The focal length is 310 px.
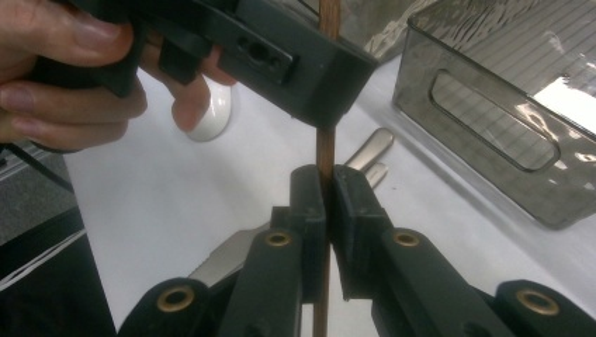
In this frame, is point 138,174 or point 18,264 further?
point 18,264

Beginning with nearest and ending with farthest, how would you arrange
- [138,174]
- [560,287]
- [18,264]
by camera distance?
[560,287] < [138,174] < [18,264]

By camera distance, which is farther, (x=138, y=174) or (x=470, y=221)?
(x=138, y=174)

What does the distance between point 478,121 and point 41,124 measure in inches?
10.95

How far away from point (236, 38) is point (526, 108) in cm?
15.8

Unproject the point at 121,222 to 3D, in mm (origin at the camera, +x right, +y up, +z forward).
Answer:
(-134, -41, 231)

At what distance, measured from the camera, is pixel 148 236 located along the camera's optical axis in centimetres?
22.3

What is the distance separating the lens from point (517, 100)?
6.35 inches

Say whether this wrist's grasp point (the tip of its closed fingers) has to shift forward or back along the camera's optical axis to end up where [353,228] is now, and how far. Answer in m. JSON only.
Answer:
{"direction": "back", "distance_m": 0.043}

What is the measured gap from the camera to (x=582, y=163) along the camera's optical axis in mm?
152

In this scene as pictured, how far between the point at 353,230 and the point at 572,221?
18.8 cm

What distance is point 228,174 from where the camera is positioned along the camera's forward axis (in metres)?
0.242

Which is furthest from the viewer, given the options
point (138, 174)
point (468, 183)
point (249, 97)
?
point (249, 97)

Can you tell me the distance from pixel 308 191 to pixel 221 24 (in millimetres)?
51

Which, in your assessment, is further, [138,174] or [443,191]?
[138,174]

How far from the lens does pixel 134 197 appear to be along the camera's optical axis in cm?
24.1

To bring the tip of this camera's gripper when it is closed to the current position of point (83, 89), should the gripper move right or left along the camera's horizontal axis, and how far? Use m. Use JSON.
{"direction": "left", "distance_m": 0.102}

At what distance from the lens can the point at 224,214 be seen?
22.6 centimetres

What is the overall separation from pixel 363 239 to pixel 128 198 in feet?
0.742

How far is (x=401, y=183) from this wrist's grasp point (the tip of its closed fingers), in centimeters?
13.0

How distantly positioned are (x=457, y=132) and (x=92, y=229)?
27.8 cm

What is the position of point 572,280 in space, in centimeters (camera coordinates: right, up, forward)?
(16.4, -6.6, 18.1)

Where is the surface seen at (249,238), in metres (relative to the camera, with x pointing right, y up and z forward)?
(-0.033, -0.048, 0.211)

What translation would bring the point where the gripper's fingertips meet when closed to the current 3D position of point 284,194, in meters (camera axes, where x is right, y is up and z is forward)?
(-0.018, -0.013, 0.116)

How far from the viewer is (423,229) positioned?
0.672 ft

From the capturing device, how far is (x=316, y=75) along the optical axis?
0.270 ft

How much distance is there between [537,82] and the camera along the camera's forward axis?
25.6cm
